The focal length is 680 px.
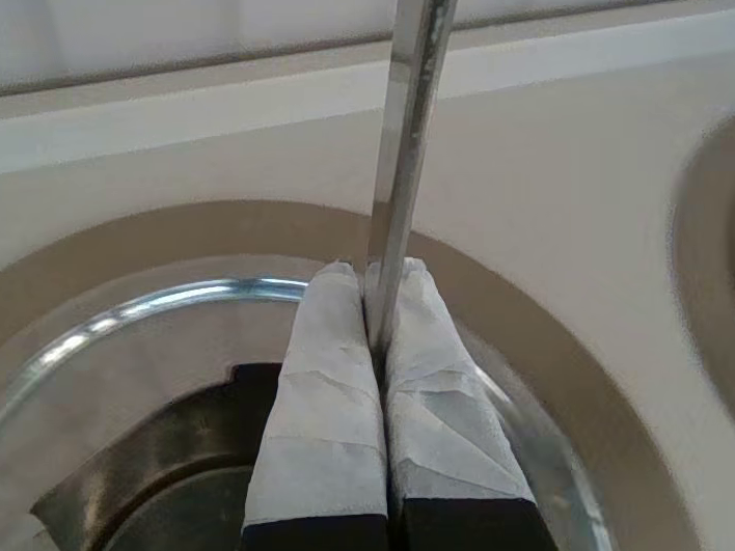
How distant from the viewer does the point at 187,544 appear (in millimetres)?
228

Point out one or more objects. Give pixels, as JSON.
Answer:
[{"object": "hooked ladle handle", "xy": [413, 95]}]

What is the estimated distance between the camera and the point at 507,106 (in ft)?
1.22

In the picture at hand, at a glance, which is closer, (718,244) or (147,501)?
(147,501)

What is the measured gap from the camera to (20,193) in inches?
11.43

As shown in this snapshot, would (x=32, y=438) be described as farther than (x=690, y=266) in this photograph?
No

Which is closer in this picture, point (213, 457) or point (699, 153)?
point (213, 457)

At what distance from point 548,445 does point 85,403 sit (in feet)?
0.59

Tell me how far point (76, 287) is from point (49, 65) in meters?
0.10

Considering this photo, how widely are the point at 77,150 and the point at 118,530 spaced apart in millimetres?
173

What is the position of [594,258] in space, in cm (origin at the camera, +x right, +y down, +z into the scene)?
(10.5, -0.7, 32.8)

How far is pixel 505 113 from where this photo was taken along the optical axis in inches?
14.48

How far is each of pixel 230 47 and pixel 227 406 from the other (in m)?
0.17

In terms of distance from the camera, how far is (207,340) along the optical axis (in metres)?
0.27

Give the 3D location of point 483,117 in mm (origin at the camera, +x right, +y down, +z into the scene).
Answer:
(59, -82, 364)

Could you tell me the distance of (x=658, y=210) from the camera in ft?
1.15

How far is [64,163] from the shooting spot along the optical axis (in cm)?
30.2

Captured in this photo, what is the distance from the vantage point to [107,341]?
0.26 metres
